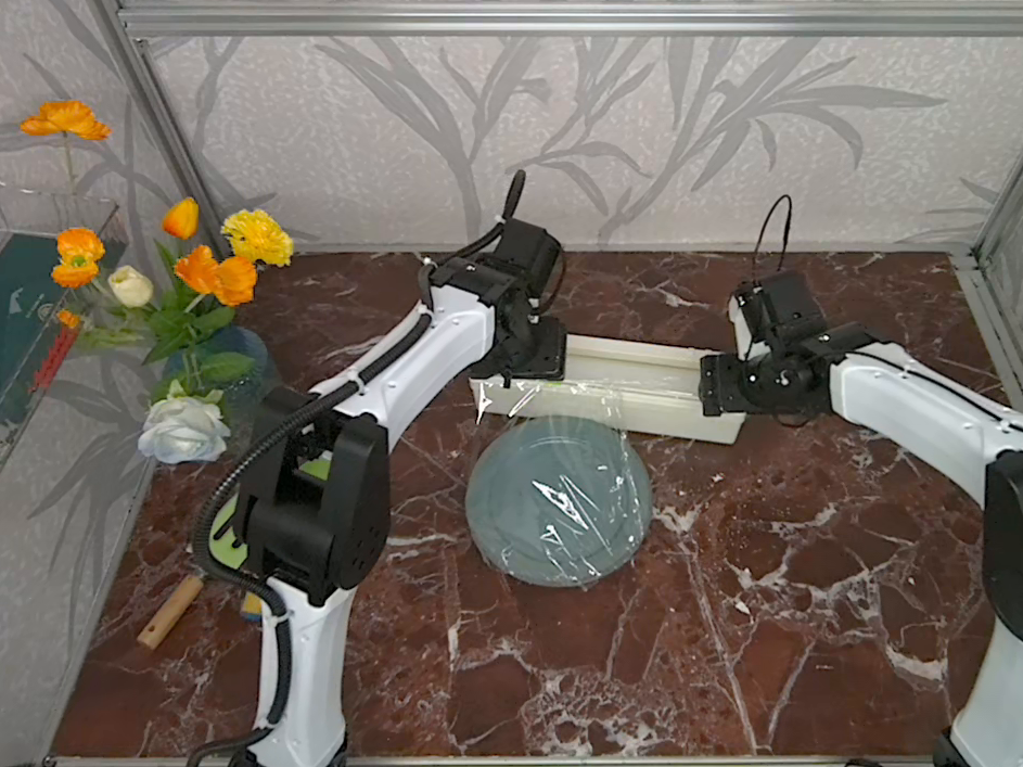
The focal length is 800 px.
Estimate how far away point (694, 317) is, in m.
1.16
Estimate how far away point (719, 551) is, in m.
0.93
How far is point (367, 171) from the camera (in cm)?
116.4
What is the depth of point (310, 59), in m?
1.02
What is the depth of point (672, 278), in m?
1.20
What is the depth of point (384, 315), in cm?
115.9
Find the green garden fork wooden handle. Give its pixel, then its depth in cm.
(180, 598), 87.0 cm
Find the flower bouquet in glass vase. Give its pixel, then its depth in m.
(191, 326), 0.854 m
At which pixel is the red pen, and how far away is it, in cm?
(60, 350), 70.8 cm
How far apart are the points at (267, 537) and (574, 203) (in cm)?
76.8
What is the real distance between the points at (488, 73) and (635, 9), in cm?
20.6
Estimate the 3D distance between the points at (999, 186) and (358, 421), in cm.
104.5
